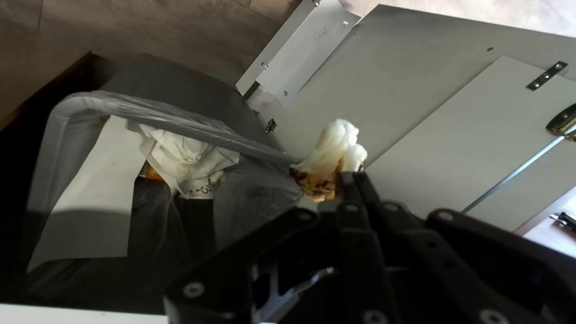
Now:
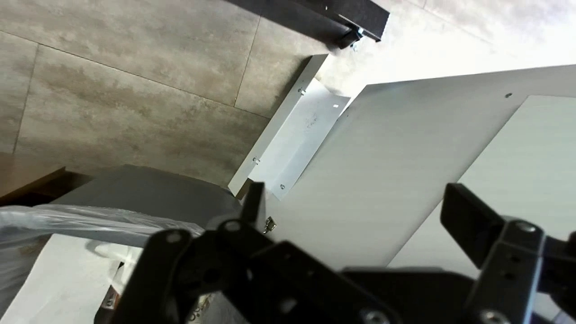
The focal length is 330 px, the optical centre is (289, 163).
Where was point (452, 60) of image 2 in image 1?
out of view
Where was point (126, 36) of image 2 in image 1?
out of view
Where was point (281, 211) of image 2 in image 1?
[283, 115]
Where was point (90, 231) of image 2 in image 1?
[148, 119]
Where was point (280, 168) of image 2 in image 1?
[285, 76]
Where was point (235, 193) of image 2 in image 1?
[242, 93]
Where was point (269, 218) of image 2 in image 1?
[271, 120]
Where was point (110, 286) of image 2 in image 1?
[146, 160]
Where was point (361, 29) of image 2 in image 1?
out of view
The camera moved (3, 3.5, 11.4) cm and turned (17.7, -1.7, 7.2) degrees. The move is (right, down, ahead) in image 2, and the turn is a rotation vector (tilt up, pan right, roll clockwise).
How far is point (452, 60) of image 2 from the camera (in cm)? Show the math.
Match in image 1: out of view, so can't triangulate
Estimated depth ≈ 105.2 cm
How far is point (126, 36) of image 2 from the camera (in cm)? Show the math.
Match in image 1: out of view, so can't triangulate
Estimated depth ≈ 79.6 cm
